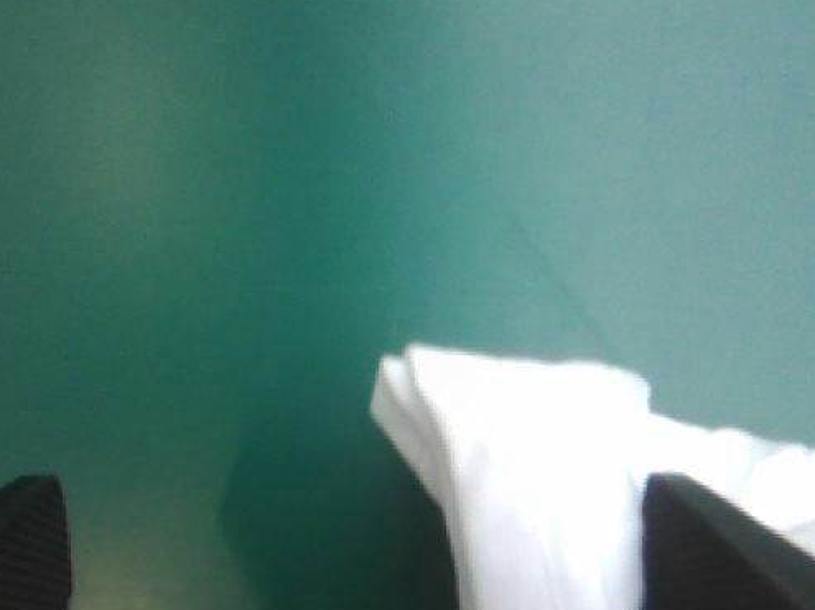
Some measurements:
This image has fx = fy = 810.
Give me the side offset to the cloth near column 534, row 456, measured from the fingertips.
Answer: right: 2.6 centimetres
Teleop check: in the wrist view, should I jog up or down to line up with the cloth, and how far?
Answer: up: 1.0 centimetres
